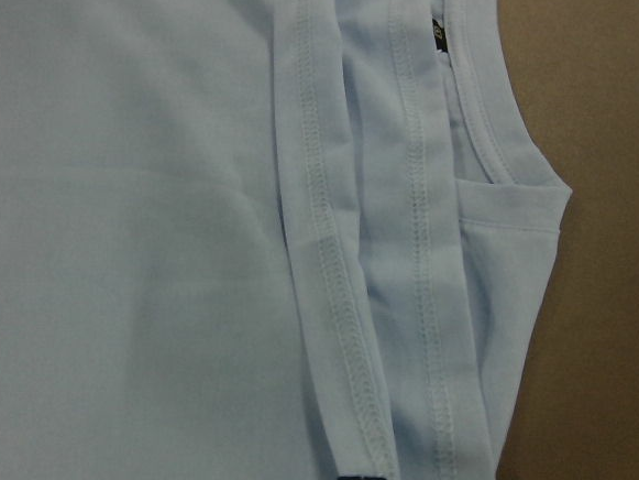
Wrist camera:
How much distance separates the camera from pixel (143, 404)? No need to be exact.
That's 19 centimetres.

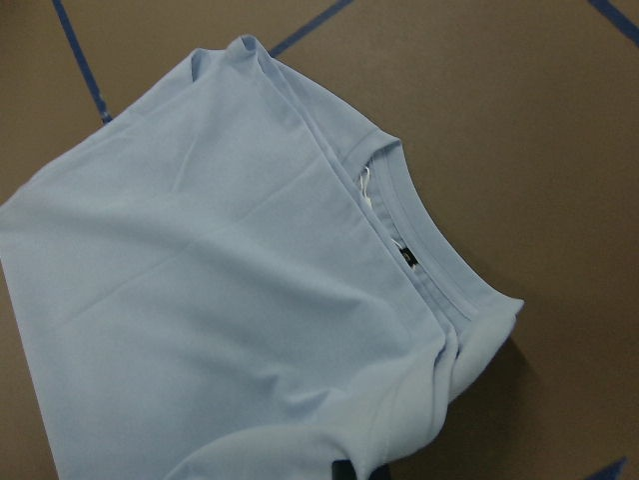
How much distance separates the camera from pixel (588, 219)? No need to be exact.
That's 30 centimetres.

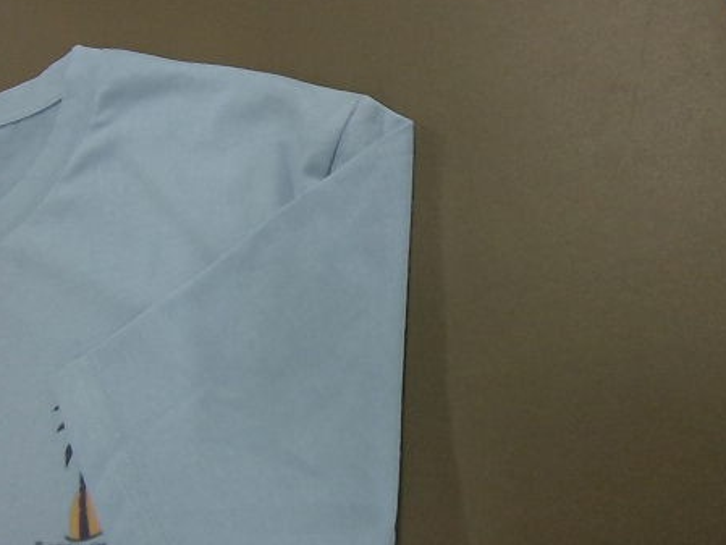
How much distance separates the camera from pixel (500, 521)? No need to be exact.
That's 26 centimetres.

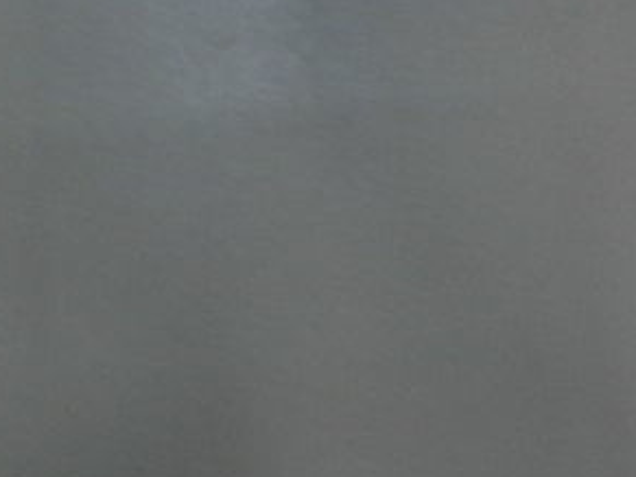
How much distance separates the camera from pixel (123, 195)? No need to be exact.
That's 33 centimetres.

